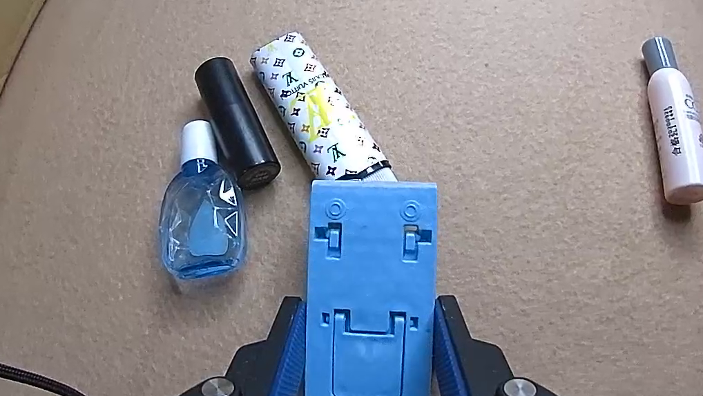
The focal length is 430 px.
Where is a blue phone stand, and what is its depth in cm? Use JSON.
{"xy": [369, 313], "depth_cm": 11.6}
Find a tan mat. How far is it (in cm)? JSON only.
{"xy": [538, 50], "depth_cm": 16.2}
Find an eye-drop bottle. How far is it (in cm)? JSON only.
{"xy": [204, 222], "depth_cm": 13.2}
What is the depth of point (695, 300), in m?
0.12
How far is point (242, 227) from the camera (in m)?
0.14
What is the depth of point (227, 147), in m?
0.14
